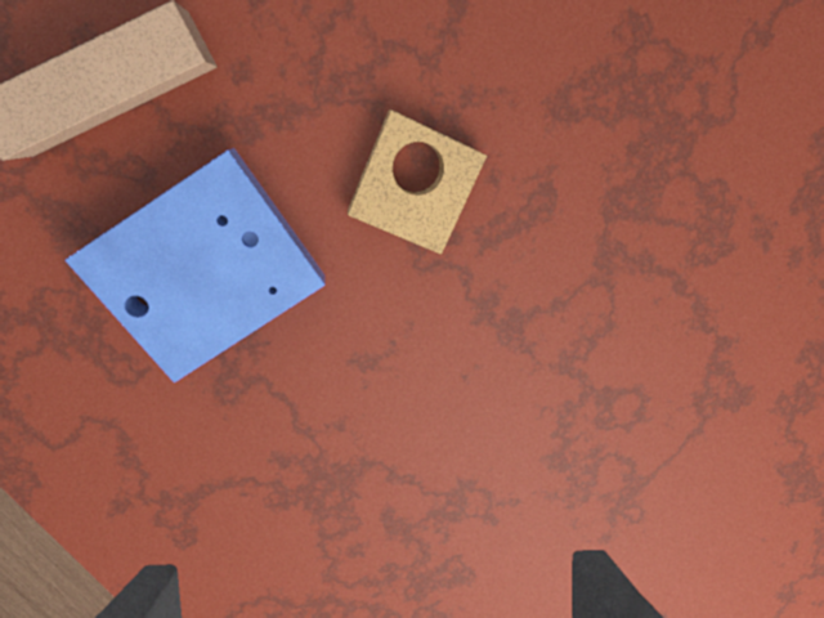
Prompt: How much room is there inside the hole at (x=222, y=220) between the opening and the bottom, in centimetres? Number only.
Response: 1.4

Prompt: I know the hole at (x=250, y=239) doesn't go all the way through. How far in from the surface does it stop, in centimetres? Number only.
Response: 0.8

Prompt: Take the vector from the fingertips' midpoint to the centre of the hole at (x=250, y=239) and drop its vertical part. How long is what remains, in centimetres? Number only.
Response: 7.5

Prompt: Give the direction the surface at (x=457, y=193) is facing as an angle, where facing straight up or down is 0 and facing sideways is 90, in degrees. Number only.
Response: 0

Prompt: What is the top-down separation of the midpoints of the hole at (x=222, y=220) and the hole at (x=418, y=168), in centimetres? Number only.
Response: 15.1

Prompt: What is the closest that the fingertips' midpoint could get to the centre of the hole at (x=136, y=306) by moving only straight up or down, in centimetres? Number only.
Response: 16.1

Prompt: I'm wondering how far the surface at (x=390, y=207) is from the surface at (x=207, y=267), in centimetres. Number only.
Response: 14.6

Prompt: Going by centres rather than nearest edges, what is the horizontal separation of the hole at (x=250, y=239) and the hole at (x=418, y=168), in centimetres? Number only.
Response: 13.8

